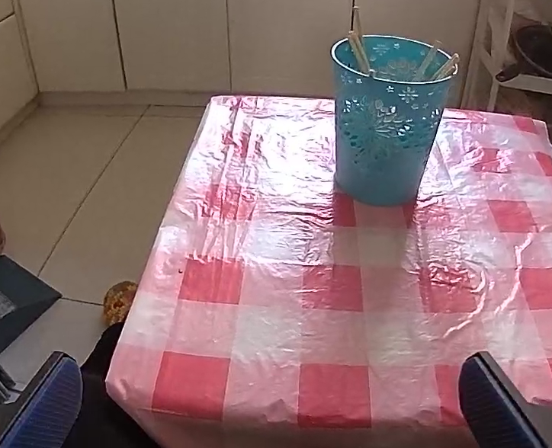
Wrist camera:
1. What's the z-distance of the blue perforated cup @ (391, 119) from the camera?
Options: 0.273 m | 0.435 m
0.435 m
2. What's the z-distance of the red-and-white checked cover @ (386, 294) from the camera?
Options: 0.686 m | 0.422 m | 1.114 m
0.422 m
3. What's the z-distance of the point at (160, 184) from the camera?
Options: 1.260 m | 0.892 m
1.260 m
4. What's the z-distance of the point at (381, 5) from the camera?
Options: 1.223 m | 0.121 m | 0.565 m | 0.261 m
1.223 m
